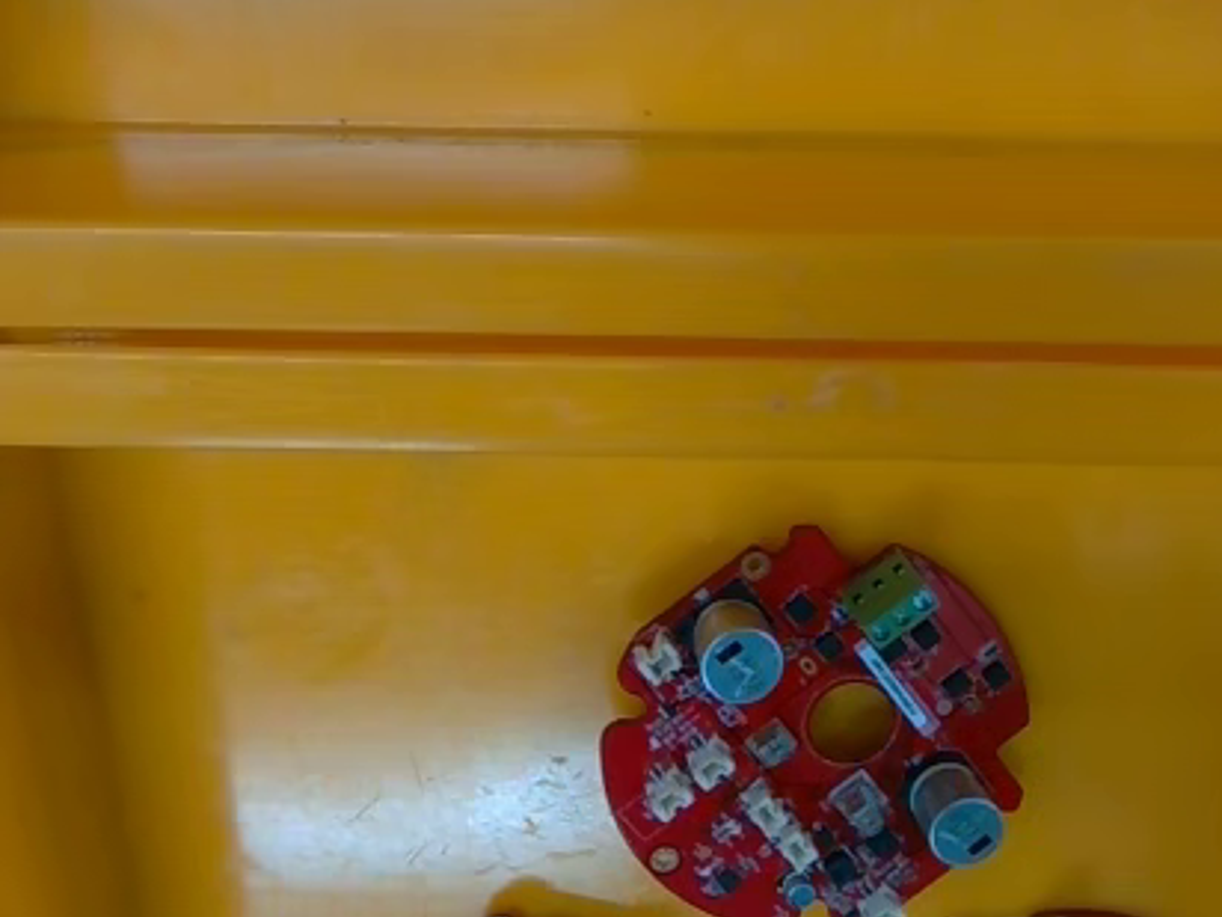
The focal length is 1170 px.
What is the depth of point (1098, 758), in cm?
25.9
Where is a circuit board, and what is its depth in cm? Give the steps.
Pixel: (757, 814)
Opposite edges: (650, 868), (983, 610)
Size in the image = √((983 - 650)² + (868 - 610)²) = 421 px
Actual size ≈ 9.0 cm
Distance = focal length × actual size / size in the image = 1170 × 9.0 / 421 = 25.0 cm
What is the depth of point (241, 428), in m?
0.166
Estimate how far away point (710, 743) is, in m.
0.243
